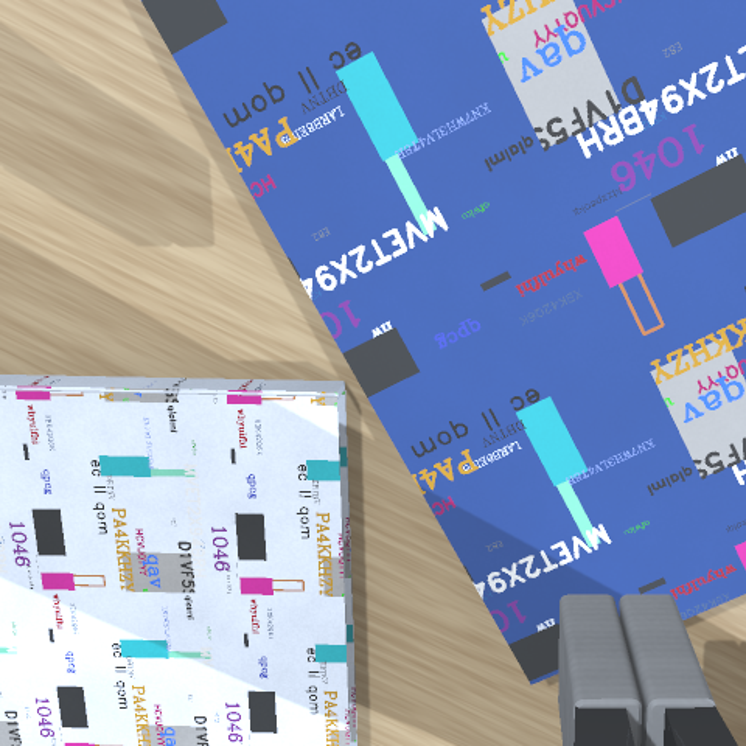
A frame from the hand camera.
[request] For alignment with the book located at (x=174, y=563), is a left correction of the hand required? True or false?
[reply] true
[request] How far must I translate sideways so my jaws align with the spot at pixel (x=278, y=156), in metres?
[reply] With respect to the gripper tips, the lateral displacement of the spot at pixel (x=278, y=156) is 0.070m to the left.
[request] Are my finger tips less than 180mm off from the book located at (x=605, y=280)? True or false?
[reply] true
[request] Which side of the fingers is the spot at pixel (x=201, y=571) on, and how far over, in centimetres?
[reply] The side-to-side move that centers the gripper on the spot at pixel (x=201, y=571) is 10.0cm to the left.
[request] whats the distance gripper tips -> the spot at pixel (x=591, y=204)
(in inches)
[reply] Measured at the fingertips, my distance to the spot at pixel (x=591, y=204) is 4.3in.
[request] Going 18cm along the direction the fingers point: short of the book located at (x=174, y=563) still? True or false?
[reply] false
